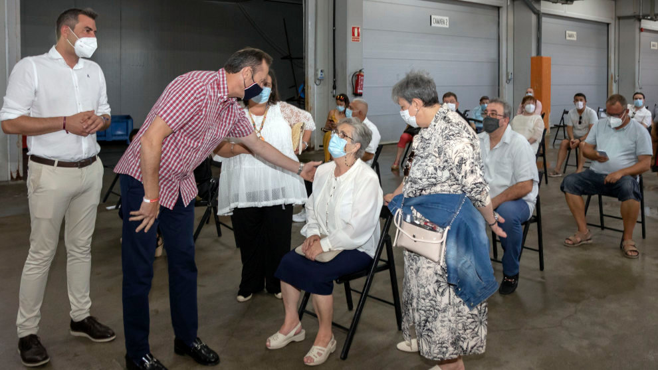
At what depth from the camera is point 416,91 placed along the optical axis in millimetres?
2396

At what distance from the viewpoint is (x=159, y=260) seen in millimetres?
4473

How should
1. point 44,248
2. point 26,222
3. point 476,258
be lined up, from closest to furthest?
point 476,258 → point 44,248 → point 26,222

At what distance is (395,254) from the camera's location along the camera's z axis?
179 inches

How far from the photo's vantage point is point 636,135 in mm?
4598

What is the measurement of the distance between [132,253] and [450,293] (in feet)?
4.54

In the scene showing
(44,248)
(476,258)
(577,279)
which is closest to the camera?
(476,258)

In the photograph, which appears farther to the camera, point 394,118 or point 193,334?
point 394,118

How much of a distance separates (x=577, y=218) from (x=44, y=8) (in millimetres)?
11515

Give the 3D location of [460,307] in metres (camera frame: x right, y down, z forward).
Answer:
(0.55, 0.52, 2.39)

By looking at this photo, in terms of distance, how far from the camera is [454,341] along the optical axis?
2.41 metres

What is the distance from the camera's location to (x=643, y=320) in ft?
10.7

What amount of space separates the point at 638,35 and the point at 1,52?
58.3 ft

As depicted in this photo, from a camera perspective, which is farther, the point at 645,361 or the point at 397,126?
the point at 397,126

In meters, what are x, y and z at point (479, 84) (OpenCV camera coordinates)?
(3.83, -2.55, 14.38)

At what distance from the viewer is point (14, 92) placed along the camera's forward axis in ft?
8.78

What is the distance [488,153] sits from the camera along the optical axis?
4.07 m

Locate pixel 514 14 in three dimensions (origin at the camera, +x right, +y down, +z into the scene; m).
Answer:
(4.86, -4.48, 14.84)

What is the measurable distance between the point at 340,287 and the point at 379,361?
1.07 metres

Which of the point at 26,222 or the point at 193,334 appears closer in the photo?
the point at 193,334

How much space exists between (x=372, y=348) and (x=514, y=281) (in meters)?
1.31

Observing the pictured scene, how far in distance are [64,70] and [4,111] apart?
34 centimetres

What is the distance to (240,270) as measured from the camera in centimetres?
421
